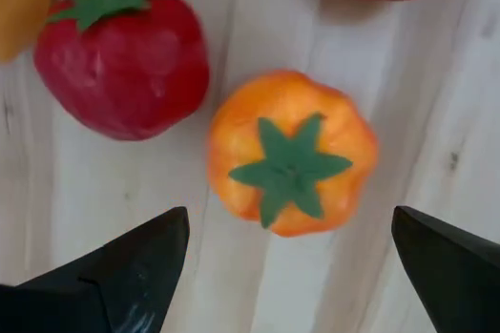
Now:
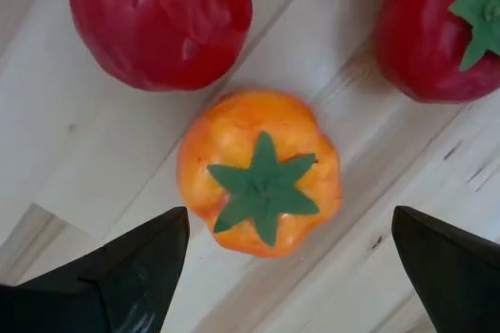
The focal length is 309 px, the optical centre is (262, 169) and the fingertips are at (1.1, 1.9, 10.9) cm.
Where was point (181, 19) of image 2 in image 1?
[135, 65]
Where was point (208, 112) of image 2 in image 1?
[211, 126]
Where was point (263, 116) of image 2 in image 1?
[256, 104]
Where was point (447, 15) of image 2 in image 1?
out of view
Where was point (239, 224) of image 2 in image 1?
[282, 211]
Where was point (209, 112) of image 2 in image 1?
[212, 126]
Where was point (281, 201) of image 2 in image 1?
[312, 172]
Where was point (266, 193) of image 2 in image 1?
[293, 171]
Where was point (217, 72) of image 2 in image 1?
[201, 88]
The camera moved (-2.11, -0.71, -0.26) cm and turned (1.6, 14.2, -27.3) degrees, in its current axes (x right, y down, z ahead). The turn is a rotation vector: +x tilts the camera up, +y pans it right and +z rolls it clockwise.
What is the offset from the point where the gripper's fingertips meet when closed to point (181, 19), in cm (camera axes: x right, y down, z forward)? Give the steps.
Same point in image 1: (135, 65)
Lens distortion: small
Without the rotation = (135, 65) rotated by (-1.6, -14.2, 27.3) degrees = (110, -8)
Disparity in x = 110 - 181 = -71 px
Pixels from centre = 110 - 262 = -152 px
Depth = (focal length · move right - pixels from centre · move ahead) / disparity = (309 · (-2.11) - (-152) · (-0.26)) / (-71) = (-651.99 - 39.52) / (-71) = -691.51 / (-71) = 9.7 cm
Right of the camera = (x - centre x) · depth / focal length = (181 - 262) · 9.7 / 309 = -2.5 cm
Down from the camera = (y - centre y) · depth / focal length = (19 - 169) · 9.7 / 309 = -4.7 cm
Offset = (right, down, depth) - fingertips = (-2.5, -4.7, 9.7) - (1.1, 1.9, 10.9) = (-3.6, -6.6, -1.2) cm
Between the fingers? no
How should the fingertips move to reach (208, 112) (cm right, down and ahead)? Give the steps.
Same point in image 1: (211, 126)
Lens distortion: small
Without the rotation = (211, 126) rotated by (-1.6, -14.2, 27.3) degrees = (157, 94)
Disparity in x = 157 - 208 = -51 px
Pixels from centre = 157 - 262 = -105 px
Depth = (focal length · move right - pixels from centre · move ahead) / disparity = (309 · (-2.11) - (-105) · (-0.26)) / (-51) = (-651.99 - 27.3) / (-51) = -679.29 / (-51) = 13.3 cm
Right of the camera = (x - centre x) · depth / focal length = (208 - 262) · 13.3 / 309 = -2.3 cm
Down from the camera = (y - centre y) · depth / focal length = (112 - 169) · 13.3 / 309 = -2.5 cm
Offset = (right, down, depth) - fingertips = (-2.3, -2.5, 13.3) - (1.1, 1.9, 10.9) = (-3.4, -4.4, 2.4) cm
Between the fingers? no
